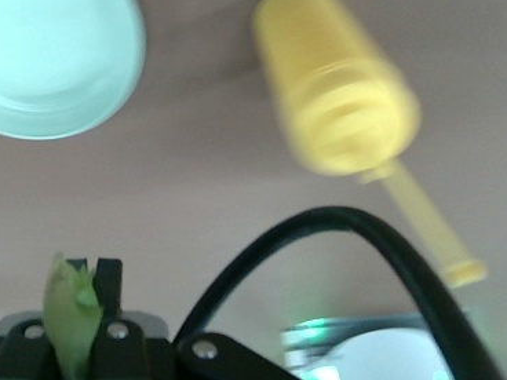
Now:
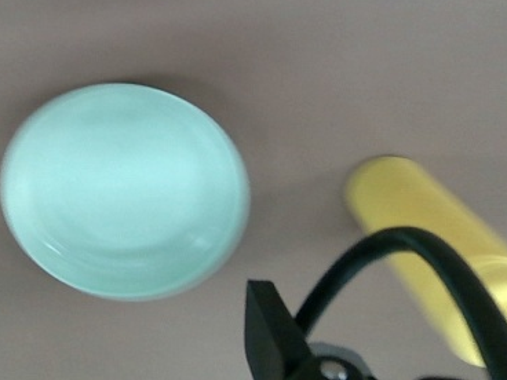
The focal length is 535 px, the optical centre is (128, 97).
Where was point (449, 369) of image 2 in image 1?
[375, 199]
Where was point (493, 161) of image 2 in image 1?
out of view
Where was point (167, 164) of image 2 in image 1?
[65, 4]
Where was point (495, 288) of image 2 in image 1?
[333, 90]
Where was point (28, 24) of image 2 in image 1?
out of view
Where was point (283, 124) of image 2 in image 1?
out of view
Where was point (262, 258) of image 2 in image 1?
[176, 96]
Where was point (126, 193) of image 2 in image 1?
[30, 37]
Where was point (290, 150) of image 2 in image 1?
out of view
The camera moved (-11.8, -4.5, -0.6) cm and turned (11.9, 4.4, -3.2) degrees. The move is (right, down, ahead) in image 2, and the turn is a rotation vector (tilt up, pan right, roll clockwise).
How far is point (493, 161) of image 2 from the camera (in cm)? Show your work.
In image 1: out of view, so can't triangulate
Depth ~ 44.1 cm
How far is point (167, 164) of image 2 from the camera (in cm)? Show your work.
In image 1: (65, 4)
Lens distortion: small
Corrected for the turn = (65, 4) rotated by (-11.9, -4.4, 3.2) degrees = (26, 111)
Parallax in x = 26 - 167 = -141 px
Pixels from centre = 26 - 128 = -102 px
Depth = (focal length * move right - pixels from centre * move ahead) / parallax = (535 * (-11.8) - (-102) * (-0.6)) / (-141) = (-6313 - 61.2) / (-141) = -6374.2 / (-141) = 45.2 cm
